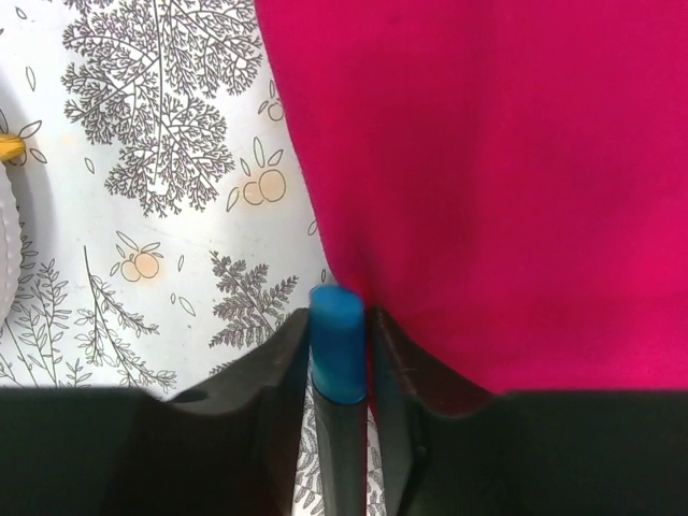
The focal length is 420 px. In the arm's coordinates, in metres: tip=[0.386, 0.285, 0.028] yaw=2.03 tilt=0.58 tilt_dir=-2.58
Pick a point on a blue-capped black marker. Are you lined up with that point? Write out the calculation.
Blue-capped black marker: pixel (338, 312)
Where the gripper would land: (340, 316)
Error right in the picture ≈ 0.001 m
Error up in the picture ≈ 0.011 m
Picture right, in the arm's axes = (cos(yaw), sin(yaw)) = (cos(2.03), sin(2.03)) = (-0.443, 0.896)
Picture up, in the arm's axes = (-sin(yaw), cos(yaw)) = (-0.896, -0.443)
Move = error right * picture right + error up * picture up = 0.001 * (-0.443, 0.896) + 0.011 * (-0.896, -0.443) = (-0.010, -0.004) m
New position = tip + move = (0.386, 0.285) + (-0.010, -0.004) = (0.376, 0.281) m
Distance to move = sqrt((-0.010)^2 + (-0.004)^2) = 0.011 m
Lined up (within 0.02 m)? 0.011 < 0.02, so yes
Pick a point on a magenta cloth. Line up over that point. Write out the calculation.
Magenta cloth: pixel (490, 145)
Where the gripper would land: (340, 316)
Error right in the picture ≈ 0.045 m
Error up in the picture ≈ 0.059 m
Picture right, in the arm's axes = (cos(yaw), sin(yaw)) = (cos(2.03), sin(2.03)) = (-0.443, 0.896)
Picture up, in the arm's axes = (-sin(yaw), cos(yaw)) = (-0.896, -0.443)
Move = error right * picture right + error up * picture up = 0.045 * (-0.443, 0.896) + 0.059 * (-0.896, -0.443) = (-0.073, 0.014) m
New position = tip + move = (0.386, 0.285) + (-0.073, 0.014) = (0.313, 0.299) m
Distance to move = sqrt((-0.073)^2 + 0.014^2) = 0.074 m
Lined up before the move (within 0.02 m)? 0.074 >= 0.02, so no
